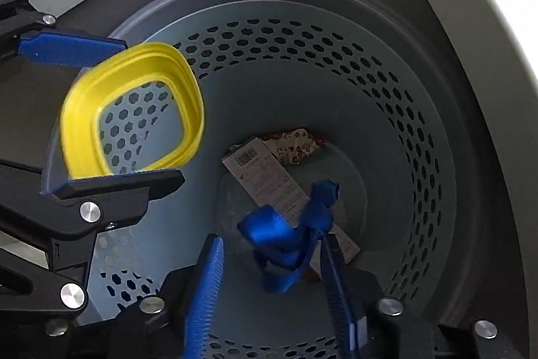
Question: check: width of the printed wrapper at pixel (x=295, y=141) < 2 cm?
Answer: No.

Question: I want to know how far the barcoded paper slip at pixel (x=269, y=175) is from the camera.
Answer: 37.7 cm.

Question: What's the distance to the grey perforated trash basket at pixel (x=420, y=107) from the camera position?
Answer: 16.6 cm.

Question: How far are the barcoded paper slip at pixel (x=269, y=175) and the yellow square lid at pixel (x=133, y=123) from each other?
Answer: 18.0 cm.

